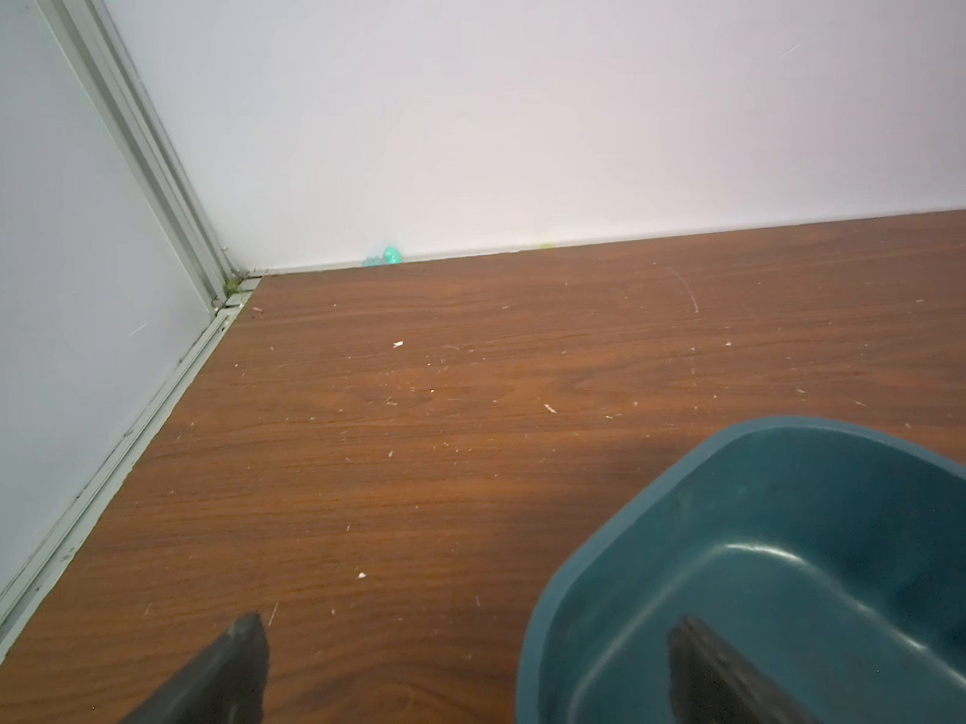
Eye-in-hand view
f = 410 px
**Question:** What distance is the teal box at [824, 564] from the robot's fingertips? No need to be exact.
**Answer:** Approximately 17 centimeters.

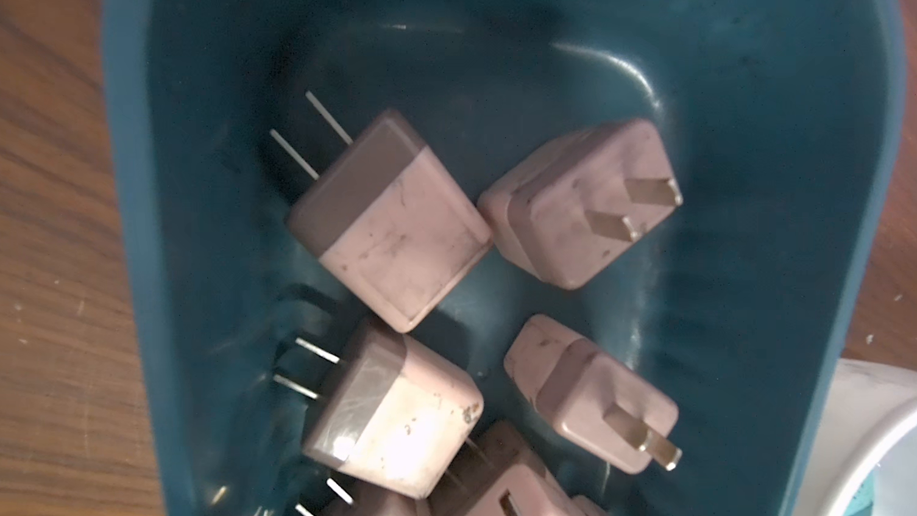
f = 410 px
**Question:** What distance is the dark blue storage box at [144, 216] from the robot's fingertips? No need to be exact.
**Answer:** Approximately 8 centimeters.

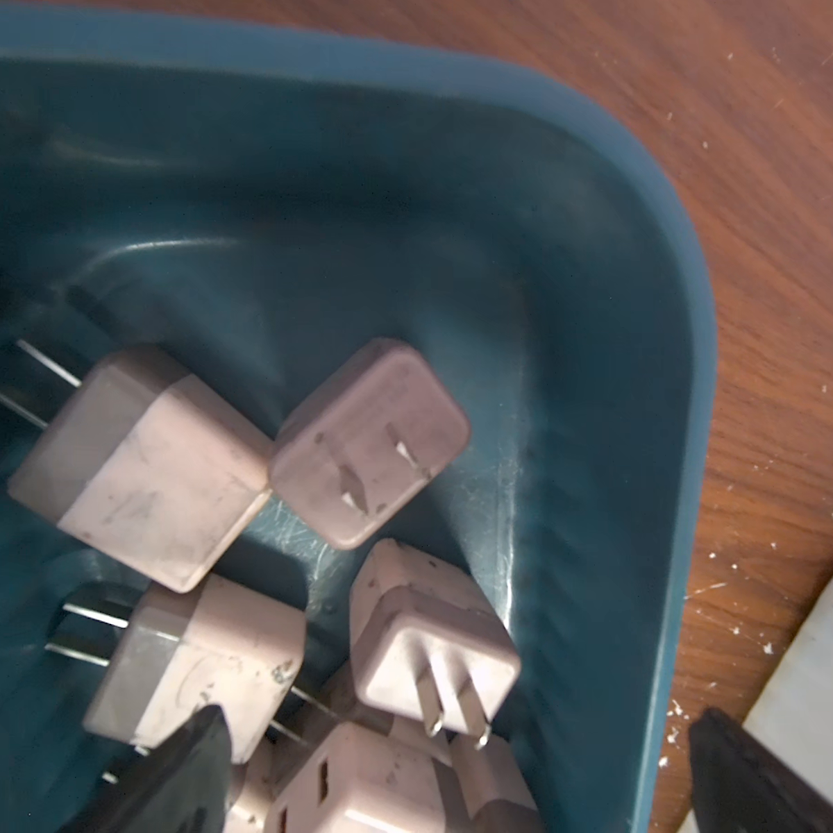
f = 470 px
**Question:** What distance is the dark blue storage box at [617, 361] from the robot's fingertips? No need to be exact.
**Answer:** Approximately 8 centimeters.

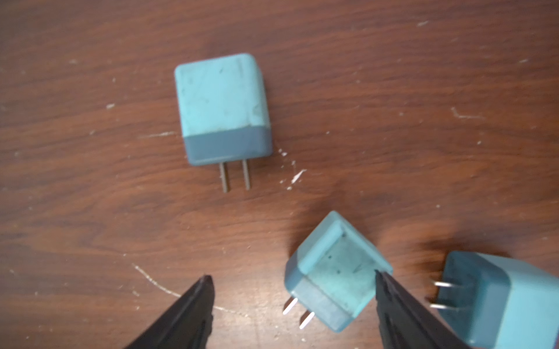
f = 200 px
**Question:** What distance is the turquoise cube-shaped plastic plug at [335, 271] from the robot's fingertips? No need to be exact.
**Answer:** Approximately 2 centimeters.

